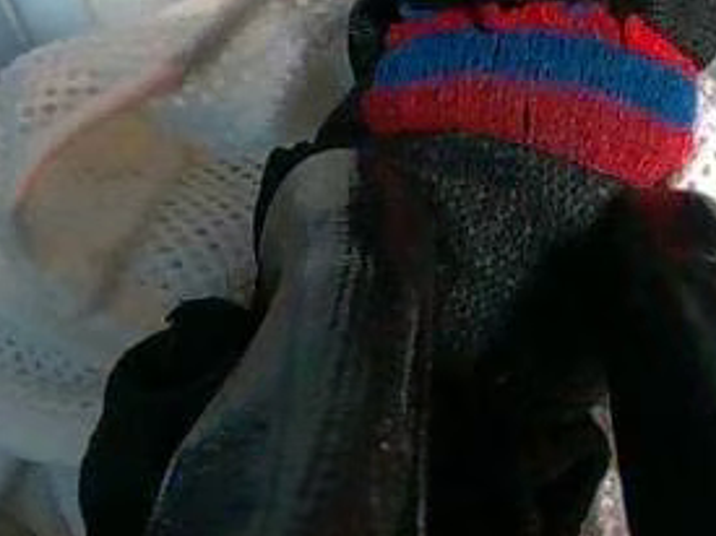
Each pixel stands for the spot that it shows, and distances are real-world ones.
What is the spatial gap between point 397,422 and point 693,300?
0.082 ft

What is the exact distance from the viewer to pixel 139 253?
0.531ft

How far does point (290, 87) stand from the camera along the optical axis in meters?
0.162

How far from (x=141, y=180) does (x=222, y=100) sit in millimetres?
18

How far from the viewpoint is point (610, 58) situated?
0.097 metres

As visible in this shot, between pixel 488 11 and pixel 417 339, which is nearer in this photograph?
pixel 417 339

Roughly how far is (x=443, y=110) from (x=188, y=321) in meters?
0.033

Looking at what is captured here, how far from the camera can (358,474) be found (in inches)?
2.47

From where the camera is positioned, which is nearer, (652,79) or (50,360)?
(652,79)

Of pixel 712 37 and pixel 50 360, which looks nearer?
pixel 712 37

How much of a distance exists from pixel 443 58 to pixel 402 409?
0.144 feet

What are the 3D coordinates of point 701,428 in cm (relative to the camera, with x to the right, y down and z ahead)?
(2.2, 1.0, 6.7)

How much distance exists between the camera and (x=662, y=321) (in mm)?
77

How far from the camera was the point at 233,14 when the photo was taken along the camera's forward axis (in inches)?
6.60

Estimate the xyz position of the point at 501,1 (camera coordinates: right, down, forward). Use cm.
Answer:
(1.4, -2.5, 9.8)

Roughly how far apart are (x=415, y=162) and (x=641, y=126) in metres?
0.022

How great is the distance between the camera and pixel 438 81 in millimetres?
100

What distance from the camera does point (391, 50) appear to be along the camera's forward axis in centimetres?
10.5

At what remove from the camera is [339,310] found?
74 mm

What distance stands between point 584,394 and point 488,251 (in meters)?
0.016

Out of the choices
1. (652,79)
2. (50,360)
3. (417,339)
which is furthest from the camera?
(50,360)

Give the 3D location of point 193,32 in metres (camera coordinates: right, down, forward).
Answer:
(-0.026, -0.038, 0.168)

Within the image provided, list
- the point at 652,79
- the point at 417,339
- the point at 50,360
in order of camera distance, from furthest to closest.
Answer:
the point at 50,360, the point at 652,79, the point at 417,339
